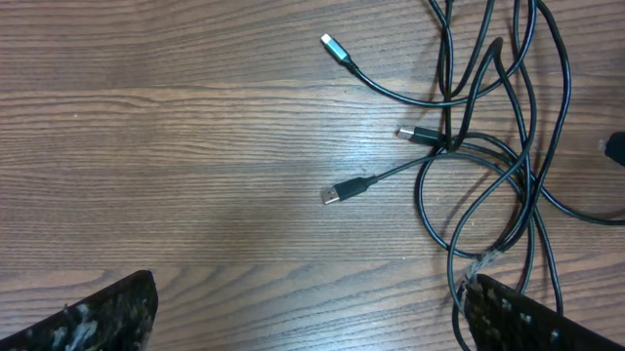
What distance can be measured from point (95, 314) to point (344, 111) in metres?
0.244

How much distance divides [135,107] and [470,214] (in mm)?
304

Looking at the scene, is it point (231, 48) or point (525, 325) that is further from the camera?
point (231, 48)

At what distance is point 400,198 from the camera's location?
283 mm

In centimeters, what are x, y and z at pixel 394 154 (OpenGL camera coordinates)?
(7.2, 1.9, -28.3)

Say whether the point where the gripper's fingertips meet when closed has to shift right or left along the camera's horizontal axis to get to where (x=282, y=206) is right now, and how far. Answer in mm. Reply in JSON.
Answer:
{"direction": "left", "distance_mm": 26}

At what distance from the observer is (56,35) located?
0.284 m

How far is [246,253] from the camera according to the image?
0.282 metres

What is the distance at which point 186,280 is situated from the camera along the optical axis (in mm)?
282

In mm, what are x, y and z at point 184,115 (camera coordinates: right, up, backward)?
(-116, 54, -284)

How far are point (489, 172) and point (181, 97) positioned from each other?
285 millimetres

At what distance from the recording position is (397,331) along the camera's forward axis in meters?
0.282

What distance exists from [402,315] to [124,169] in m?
0.281

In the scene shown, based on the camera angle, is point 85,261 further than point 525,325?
Yes

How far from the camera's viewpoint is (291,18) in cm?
28.5

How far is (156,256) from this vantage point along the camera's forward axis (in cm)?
28.2

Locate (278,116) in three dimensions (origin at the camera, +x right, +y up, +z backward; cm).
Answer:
(-3.1, 5.3, -28.4)

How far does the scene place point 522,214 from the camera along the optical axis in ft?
0.906

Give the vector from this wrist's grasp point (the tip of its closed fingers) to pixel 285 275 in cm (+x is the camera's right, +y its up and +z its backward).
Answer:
(-2.4, -5.5, -18.7)

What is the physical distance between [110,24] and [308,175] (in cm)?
22.5

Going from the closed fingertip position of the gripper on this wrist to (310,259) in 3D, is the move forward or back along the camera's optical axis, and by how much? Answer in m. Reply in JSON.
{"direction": "forward", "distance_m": 0.187}

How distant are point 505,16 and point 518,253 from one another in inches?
8.46

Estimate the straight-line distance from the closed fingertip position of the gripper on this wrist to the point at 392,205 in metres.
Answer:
0.201

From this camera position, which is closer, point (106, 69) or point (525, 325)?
point (525, 325)

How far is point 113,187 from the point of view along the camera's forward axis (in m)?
0.283
